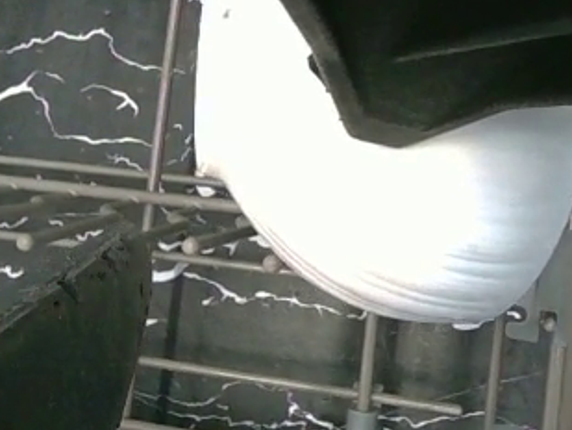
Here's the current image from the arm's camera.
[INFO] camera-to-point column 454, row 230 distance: 15 cm
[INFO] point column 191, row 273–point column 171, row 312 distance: 2 cm
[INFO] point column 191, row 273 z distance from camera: 34 cm
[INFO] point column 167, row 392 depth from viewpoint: 34 cm
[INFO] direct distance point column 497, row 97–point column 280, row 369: 23 cm
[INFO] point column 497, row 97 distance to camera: 11 cm
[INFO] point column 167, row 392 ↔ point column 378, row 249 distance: 21 cm
